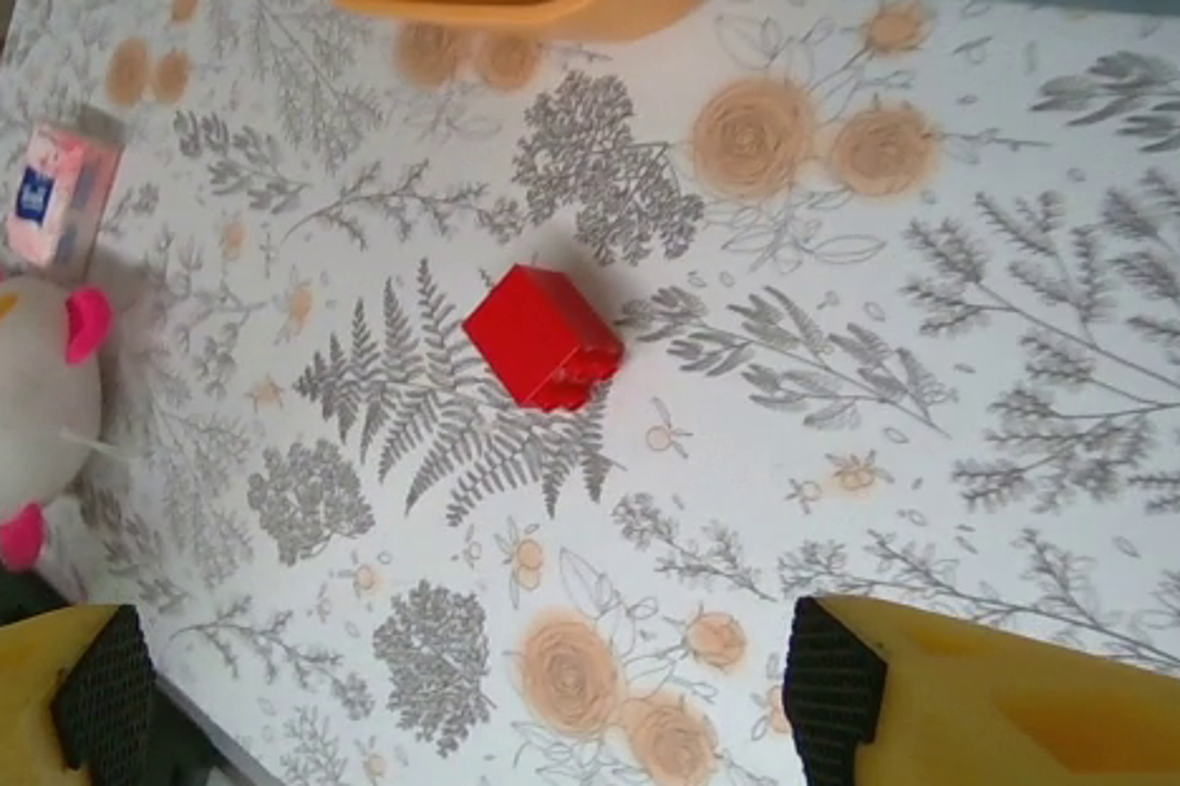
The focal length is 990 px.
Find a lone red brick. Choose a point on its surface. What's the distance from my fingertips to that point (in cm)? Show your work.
Where the fingertips would meet: pixel (471, 646), depth ≈ 9.3 cm
Lone red brick: pixel (540, 336), depth ≈ 32.7 cm
Forward = object depth − fingertip depth = 32.7 − 9.3 = 23.4 cm
Right of the fingertips ≈ 2.6 cm
Down from the fingertips ≈ -1.4 cm
Straight-line distance = √(forward² + right² + down²) = √(23.4² + 2.6² + (-1.4)²) = 23.6 cm
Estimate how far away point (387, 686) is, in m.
0.389
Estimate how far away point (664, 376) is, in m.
0.332
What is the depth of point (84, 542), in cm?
52.0
